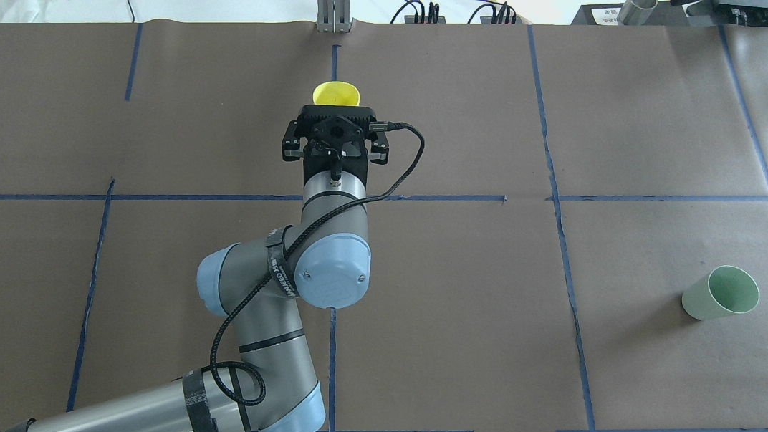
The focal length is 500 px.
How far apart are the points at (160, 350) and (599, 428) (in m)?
0.691
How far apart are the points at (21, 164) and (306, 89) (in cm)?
54.6
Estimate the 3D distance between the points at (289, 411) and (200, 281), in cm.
17.0
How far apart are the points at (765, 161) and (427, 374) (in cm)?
75.9
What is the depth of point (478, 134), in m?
0.945
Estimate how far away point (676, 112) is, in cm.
97.1
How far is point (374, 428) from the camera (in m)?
0.760
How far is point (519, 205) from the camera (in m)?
0.895
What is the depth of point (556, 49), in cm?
102.1
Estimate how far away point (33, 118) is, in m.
0.950
